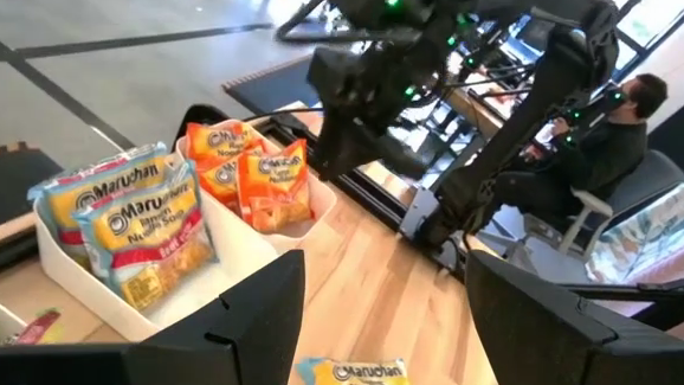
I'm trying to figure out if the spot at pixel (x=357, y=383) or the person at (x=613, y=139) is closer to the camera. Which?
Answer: spot at pixel (x=357, y=383)
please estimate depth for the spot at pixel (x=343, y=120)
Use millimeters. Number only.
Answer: 401
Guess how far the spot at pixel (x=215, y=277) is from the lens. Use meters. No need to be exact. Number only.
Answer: 0.45
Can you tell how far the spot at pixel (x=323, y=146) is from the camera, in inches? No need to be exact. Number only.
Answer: 17
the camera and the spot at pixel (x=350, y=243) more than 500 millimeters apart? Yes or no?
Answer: yes
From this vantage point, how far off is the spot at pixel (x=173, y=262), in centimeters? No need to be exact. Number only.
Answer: 39
